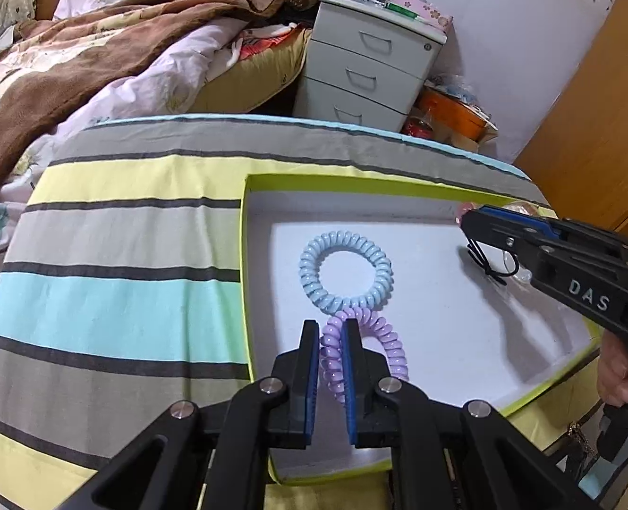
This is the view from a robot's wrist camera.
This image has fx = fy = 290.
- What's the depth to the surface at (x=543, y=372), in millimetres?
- Roughly 156 mm.
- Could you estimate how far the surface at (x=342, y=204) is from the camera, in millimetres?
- I'd say 182 mm.
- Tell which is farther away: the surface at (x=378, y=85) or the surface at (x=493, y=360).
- It's the surface at (x=378, y=85).
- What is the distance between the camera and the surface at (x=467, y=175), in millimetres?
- Somewhere near 274 mm.
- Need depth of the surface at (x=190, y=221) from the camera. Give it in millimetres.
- Around 165 mm.
